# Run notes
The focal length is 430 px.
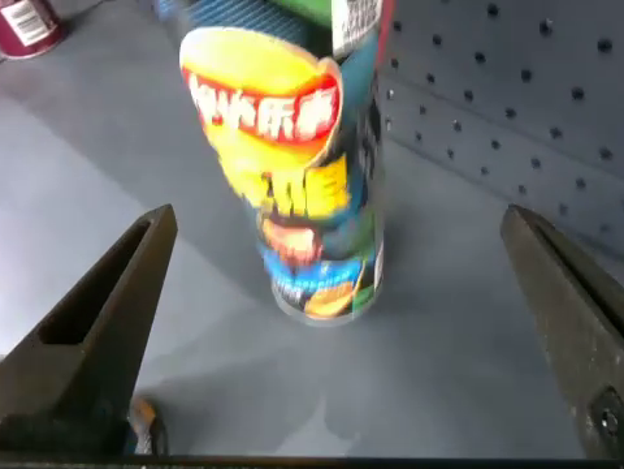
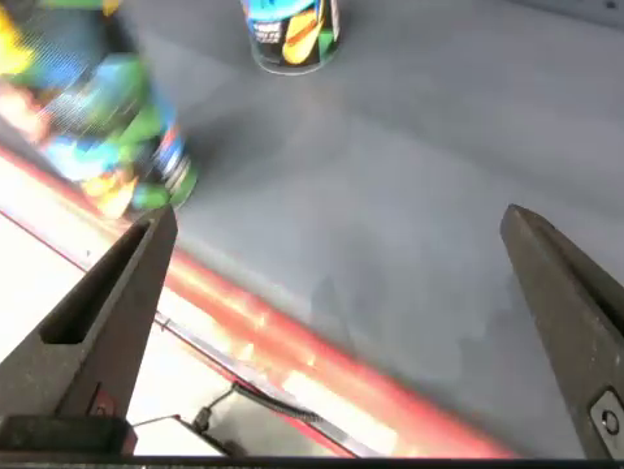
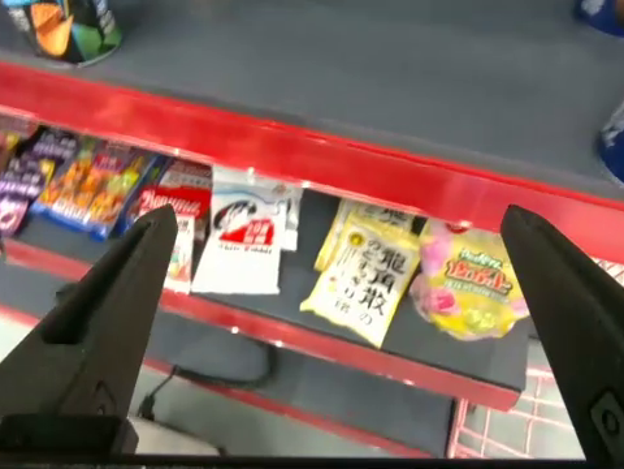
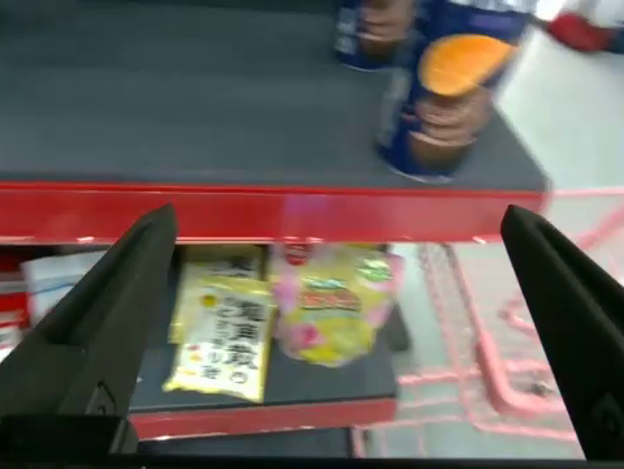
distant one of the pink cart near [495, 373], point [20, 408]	The pink cart near [495, 373]
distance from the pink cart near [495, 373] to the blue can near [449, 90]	31.3 cm
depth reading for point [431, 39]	23.9 cm
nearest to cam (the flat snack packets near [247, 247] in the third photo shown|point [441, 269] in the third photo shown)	Point [441, 269] in the third photo shown
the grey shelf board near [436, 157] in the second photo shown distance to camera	26.8 cm
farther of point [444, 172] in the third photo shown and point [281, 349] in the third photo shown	Point [281, 349] in the third photo shown
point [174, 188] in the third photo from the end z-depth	24.8 cm
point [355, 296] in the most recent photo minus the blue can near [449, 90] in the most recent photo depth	30.9 cm
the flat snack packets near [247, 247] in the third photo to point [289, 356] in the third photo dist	42.7 cm
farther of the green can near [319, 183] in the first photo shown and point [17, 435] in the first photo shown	The green can near [319, 183] in the first photo shown
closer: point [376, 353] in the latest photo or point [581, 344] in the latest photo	Point [581, 344] in the latest photo
